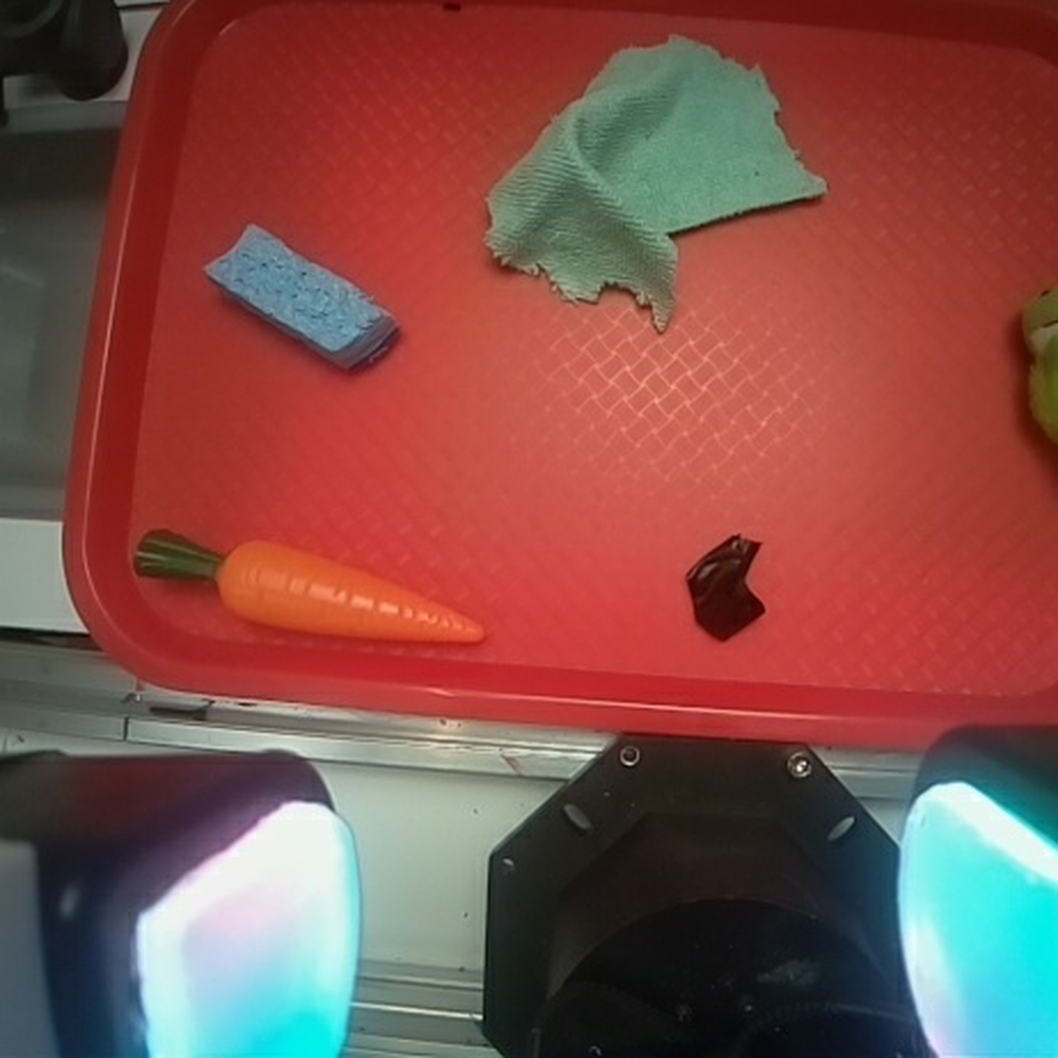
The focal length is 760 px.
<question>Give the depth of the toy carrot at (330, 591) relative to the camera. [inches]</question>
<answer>around 10.6 inches</answer>
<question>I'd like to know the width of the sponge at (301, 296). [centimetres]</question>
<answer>around 2.7 centimetres</answer>
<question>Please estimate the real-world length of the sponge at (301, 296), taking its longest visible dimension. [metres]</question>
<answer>around 0.067 metres</answer>
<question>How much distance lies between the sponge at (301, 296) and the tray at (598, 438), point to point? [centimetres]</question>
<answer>around 12.0 centimetres</answer>
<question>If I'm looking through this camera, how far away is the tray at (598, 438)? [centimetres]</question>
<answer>around 28.5 centimetres</answer>
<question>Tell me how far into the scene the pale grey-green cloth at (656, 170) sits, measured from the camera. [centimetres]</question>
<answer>around 28.8 centimetres</answer>
